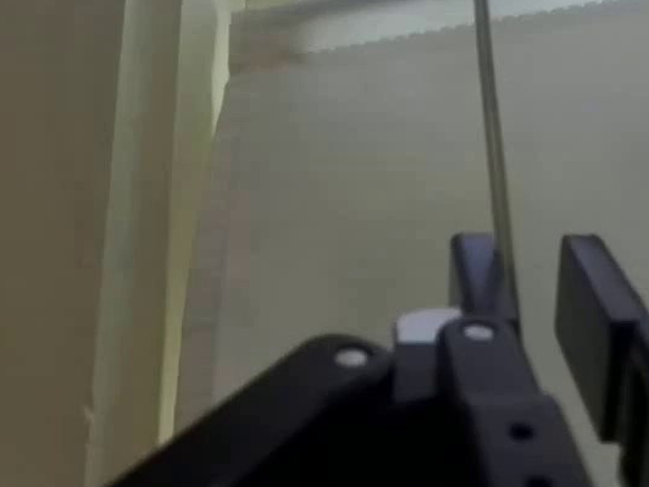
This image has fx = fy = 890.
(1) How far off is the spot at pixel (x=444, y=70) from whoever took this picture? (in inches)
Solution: about 9.1 in
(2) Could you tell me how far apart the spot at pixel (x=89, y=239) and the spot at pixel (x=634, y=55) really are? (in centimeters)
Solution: about 14.0 cm
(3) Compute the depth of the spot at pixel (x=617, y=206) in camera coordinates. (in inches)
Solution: about 7.9 in
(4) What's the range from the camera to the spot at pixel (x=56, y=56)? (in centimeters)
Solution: about 23.9 cm
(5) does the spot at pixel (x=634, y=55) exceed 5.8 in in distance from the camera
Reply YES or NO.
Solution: YES
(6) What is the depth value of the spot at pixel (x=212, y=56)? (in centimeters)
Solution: about 25.7 cm
